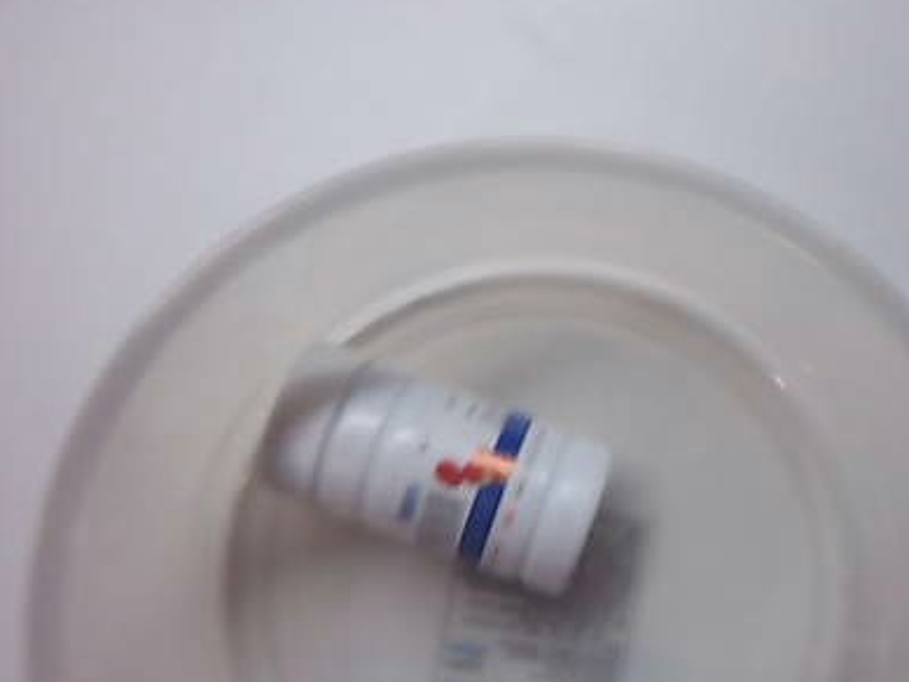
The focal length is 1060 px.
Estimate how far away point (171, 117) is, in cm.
23.1
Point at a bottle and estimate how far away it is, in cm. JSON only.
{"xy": [452, 472], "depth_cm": 19.4}
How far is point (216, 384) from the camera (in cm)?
23.0
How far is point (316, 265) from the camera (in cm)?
23.1
